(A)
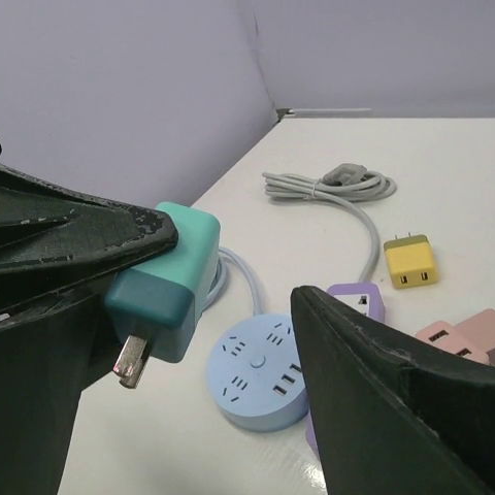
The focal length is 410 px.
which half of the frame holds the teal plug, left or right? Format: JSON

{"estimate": "left"}

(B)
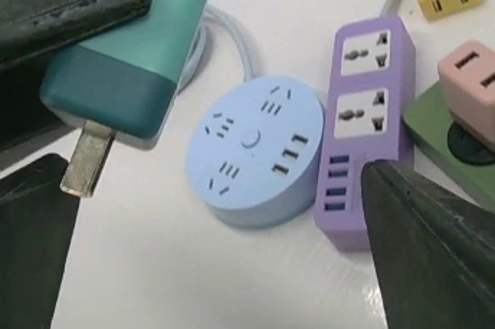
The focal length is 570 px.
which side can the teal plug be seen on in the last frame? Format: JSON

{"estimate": "left"}

